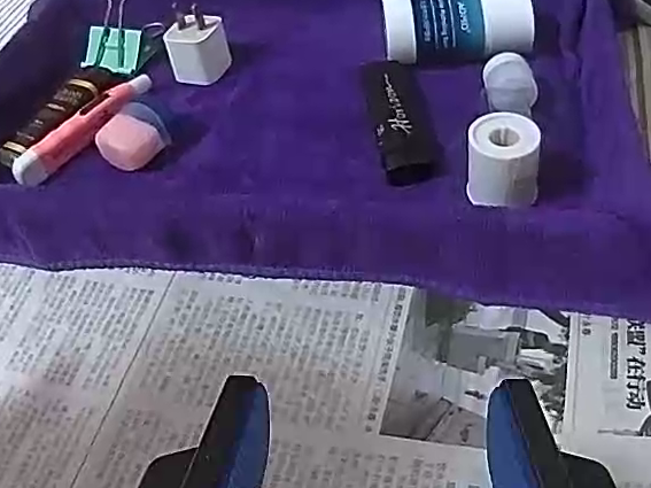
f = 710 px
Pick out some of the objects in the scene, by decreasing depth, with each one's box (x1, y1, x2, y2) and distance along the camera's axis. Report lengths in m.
white power adapter: [164, 10, 232, 86], 0.350 m
pink tube: [13, 75, 153, 186], 0.318 m
white paper roll: [466, 113, 542, 208], 0.269 m

